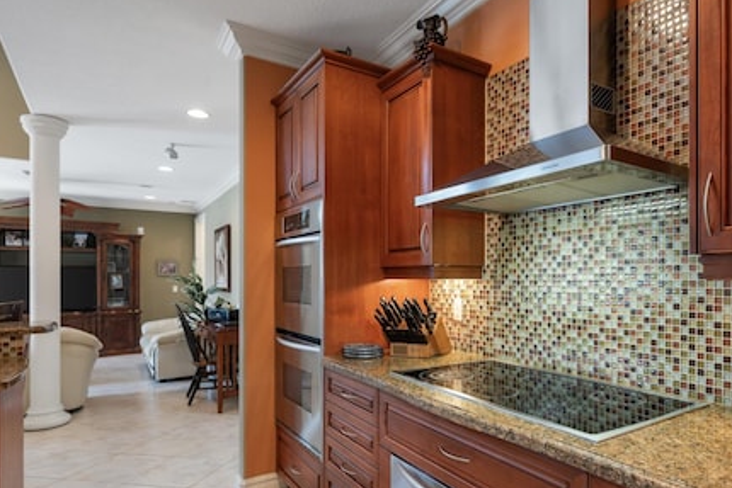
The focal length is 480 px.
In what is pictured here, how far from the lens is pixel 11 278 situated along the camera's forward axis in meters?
8.53

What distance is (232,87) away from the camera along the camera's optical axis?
3.96 m

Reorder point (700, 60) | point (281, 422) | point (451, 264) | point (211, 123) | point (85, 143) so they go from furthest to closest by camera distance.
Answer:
1. point (85, 143)
2. point (211, 123)
3. point (281, 422)
4. point (451, 264)
5. point (700, 60)

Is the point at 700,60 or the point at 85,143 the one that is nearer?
the point at 700,60

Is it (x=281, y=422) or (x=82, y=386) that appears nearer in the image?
(x=281, y=422)

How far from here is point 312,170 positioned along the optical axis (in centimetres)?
261

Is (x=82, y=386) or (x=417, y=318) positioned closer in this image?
(x=417, y=318)

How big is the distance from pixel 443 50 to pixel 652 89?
3.14 feet

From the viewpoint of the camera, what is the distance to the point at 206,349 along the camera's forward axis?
568 centimetres

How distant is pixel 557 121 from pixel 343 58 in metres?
1.25

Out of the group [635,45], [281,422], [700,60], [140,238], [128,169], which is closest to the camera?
[700,60]

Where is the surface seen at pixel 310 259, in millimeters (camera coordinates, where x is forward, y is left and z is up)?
(2579, 271, -90)

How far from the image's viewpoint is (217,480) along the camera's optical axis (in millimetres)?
3188

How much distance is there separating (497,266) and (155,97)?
10.7 ft

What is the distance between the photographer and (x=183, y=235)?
9.90 meters

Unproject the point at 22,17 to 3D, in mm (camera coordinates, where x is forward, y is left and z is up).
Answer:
(3086, 1851, 1225)

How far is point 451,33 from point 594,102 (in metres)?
1.22

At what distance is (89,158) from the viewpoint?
6.43 meters

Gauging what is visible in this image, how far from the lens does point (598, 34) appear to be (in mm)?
1657

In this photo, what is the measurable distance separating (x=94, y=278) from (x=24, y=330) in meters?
7.09

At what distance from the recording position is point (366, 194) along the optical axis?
102 inches

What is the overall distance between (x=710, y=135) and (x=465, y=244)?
1.26 metres

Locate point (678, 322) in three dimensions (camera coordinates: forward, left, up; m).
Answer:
(1.42, -1.01, -0.25)
